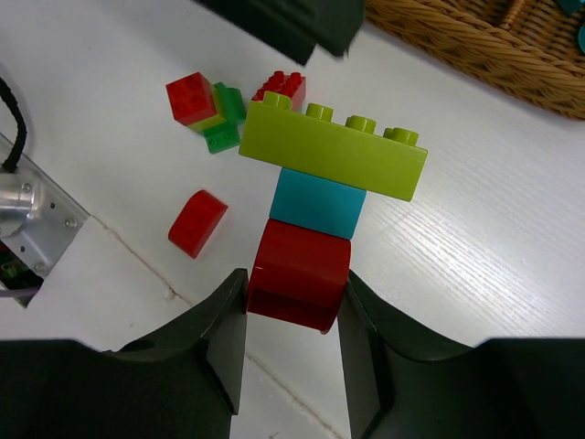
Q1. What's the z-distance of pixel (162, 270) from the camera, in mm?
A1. ~367 mm

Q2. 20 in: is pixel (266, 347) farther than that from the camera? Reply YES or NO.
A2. NO

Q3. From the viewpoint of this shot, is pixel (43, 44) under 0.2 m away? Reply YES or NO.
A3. NO

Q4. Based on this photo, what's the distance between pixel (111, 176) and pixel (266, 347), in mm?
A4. ~240 mm

